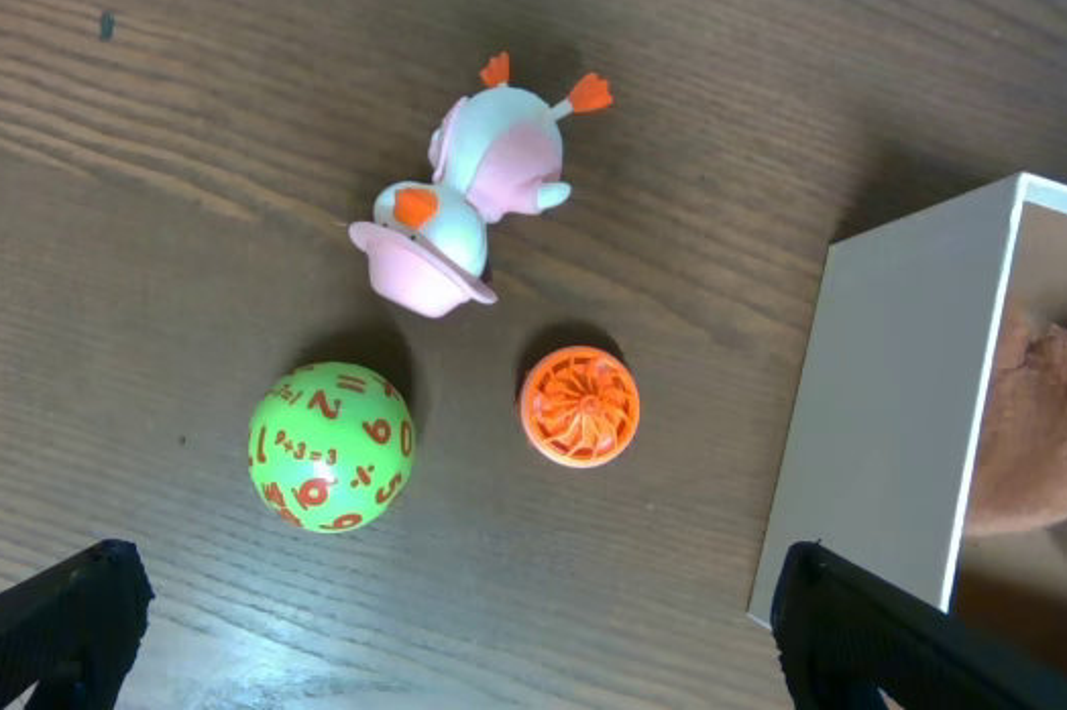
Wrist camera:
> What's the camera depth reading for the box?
Somewhere near 24.9 cm.
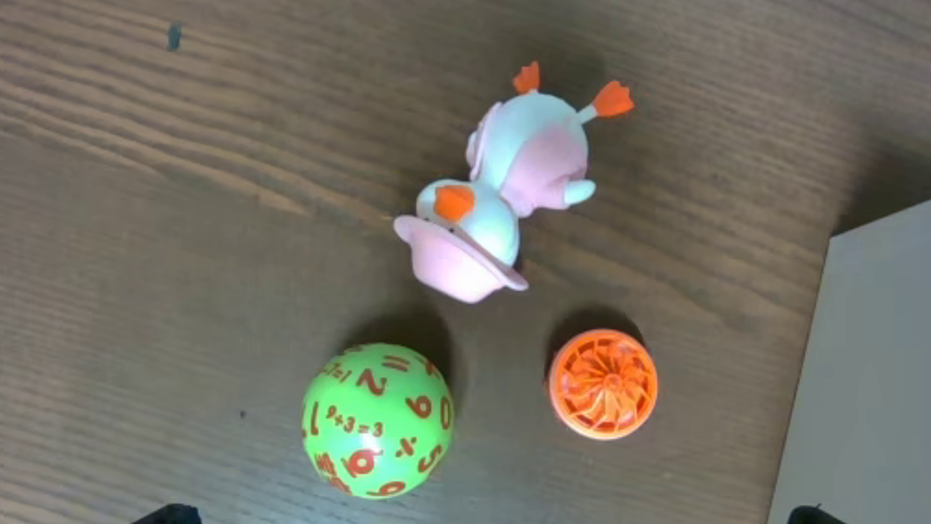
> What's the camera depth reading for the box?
Somewhere near 21.9 cm.
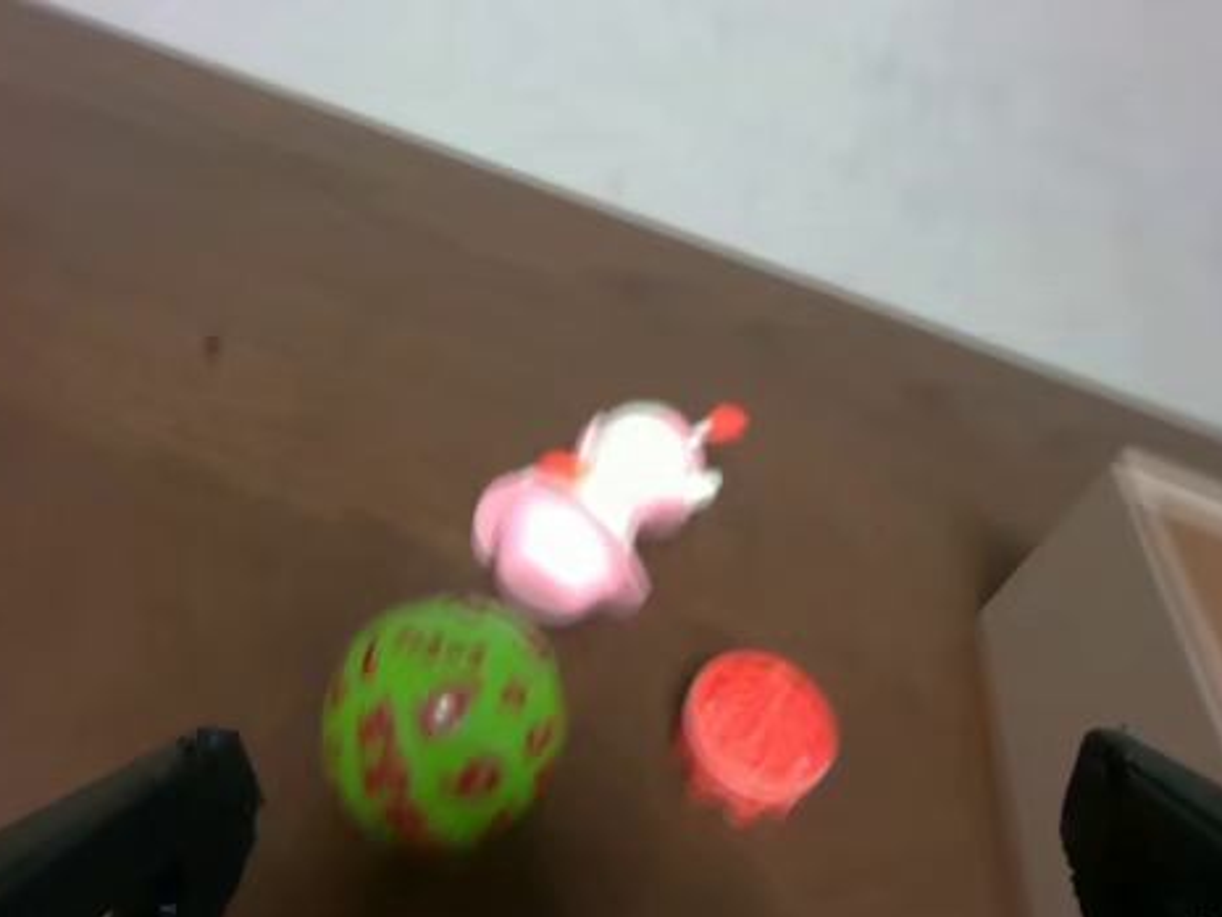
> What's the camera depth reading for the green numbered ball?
Somewhere near 21.0 cm.
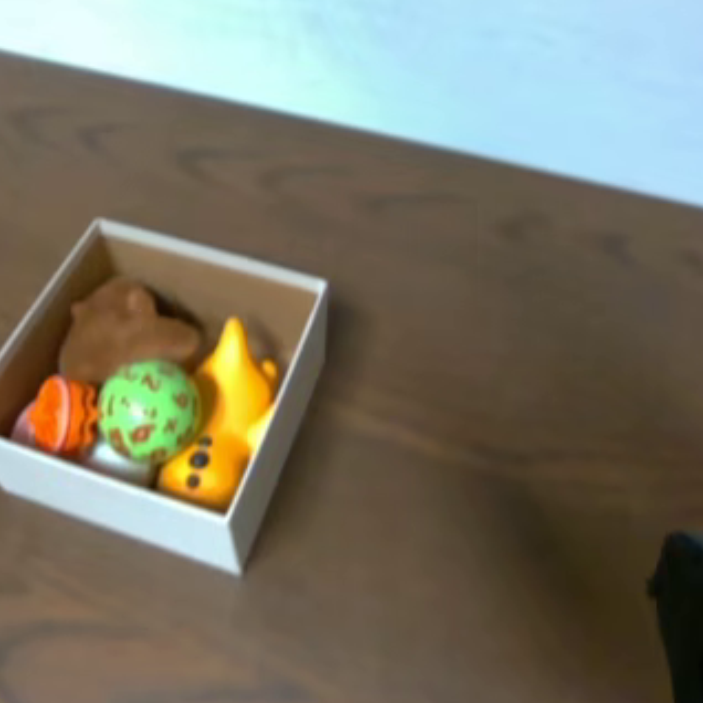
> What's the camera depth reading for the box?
Somewhere near 53.8 cm.
